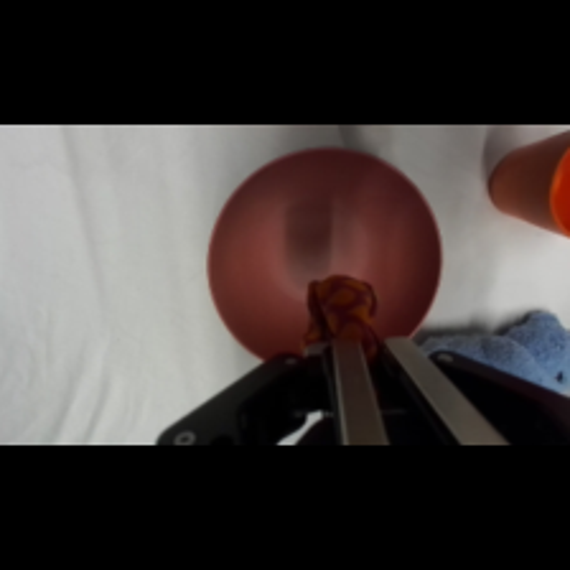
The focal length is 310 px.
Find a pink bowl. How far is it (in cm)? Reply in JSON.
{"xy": [273, 230], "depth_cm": 27.0}
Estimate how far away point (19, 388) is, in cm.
32.9
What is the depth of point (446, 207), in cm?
26.8
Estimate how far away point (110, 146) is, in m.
0.258
